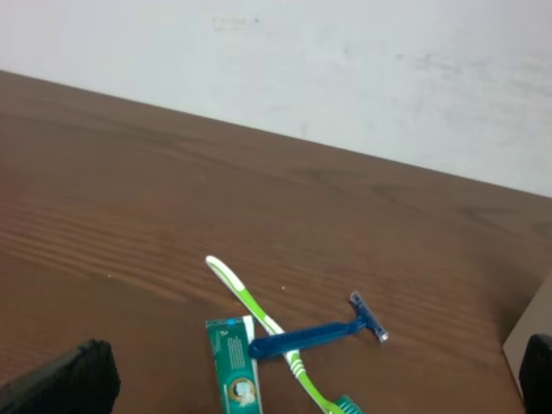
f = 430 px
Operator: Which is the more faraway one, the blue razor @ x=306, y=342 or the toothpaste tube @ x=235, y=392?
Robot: The blue razor.
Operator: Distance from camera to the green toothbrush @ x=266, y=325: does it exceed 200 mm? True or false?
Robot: True.
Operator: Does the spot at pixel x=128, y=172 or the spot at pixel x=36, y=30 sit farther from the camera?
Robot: The spot at pixel x=36, y=30.
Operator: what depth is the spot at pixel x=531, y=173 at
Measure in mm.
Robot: Approx. 576 mm.
